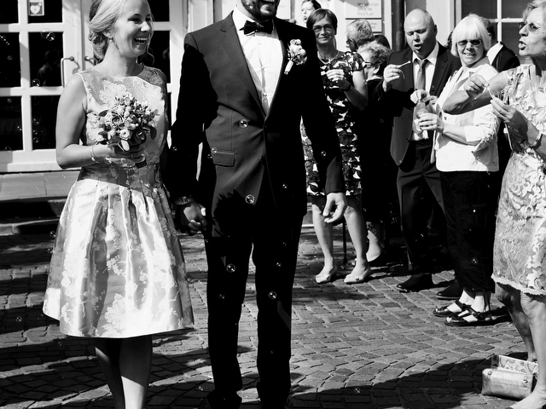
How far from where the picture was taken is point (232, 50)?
4.77 meters

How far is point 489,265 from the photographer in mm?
7133

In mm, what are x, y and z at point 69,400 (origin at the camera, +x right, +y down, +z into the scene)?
(-1028, 993, 5525)

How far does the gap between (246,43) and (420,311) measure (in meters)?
3.27

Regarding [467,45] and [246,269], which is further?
[467,45]

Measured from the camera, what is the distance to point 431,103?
622 centimetres

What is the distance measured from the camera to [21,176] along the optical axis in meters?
14.3

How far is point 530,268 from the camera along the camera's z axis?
510cm

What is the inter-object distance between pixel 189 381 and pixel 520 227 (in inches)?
76.7

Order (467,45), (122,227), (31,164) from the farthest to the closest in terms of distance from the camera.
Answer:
(31,164) → (467,45) → (122,227)

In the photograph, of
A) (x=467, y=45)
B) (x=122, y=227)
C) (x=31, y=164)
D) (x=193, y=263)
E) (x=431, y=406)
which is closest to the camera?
(x=122, y=227)

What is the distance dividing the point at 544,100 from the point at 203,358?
250 cm

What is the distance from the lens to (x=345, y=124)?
8463 millimetres

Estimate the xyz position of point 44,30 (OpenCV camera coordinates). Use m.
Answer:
(-3.10, -2.37, 14.74)

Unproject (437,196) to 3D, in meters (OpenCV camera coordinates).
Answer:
(1.18, -0.06, 7.80)

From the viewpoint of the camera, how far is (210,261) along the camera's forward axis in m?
4.86

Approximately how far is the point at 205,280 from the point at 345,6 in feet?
24.2

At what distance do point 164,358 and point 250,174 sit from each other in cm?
195

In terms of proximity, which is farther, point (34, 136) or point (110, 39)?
point (34, 136)

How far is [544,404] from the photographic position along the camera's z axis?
5193mm

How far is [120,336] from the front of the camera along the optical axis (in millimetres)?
4432

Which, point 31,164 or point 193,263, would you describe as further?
point 31,164

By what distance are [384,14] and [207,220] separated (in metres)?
10.7
